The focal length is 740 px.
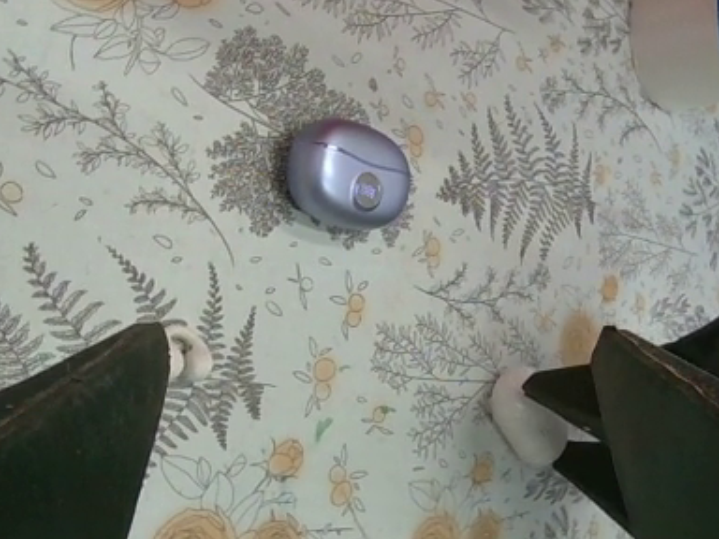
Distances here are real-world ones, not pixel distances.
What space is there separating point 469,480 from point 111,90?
0.909ft

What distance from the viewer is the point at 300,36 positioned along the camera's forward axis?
1.109 ft

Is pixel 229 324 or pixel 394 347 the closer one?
pixel 229 324

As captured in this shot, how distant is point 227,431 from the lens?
0.313m

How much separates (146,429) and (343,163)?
0.196m

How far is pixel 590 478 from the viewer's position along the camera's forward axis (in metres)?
0.435

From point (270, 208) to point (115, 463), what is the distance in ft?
0.688

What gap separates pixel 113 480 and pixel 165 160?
19.0 cm

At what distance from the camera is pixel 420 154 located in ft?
1.276

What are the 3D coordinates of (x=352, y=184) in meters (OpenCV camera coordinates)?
(-0.003, -0.038, 0.324)

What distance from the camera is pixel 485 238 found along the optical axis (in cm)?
42.5

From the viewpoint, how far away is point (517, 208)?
17.47 inches

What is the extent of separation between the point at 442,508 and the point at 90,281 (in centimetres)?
22.8

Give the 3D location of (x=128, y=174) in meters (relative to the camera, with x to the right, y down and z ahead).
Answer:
(-0.089, -0.036, 0.285)

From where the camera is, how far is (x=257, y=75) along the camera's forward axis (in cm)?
32.3

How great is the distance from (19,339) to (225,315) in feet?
0.268

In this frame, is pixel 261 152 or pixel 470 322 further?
pixel 470 322

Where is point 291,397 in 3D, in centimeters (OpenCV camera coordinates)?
(-3.1, 5.8, 33.5)

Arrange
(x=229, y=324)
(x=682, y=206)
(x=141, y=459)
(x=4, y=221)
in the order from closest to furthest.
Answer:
1. (x=141, y=459)
2. (x=4, y=221)
3. (x=229, y=324)
4. (x=682, y=206)

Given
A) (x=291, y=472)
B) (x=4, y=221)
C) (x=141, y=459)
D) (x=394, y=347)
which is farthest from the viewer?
(x=394, y=347)

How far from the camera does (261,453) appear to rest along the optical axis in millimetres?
324

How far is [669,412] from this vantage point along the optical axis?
11.2 cm
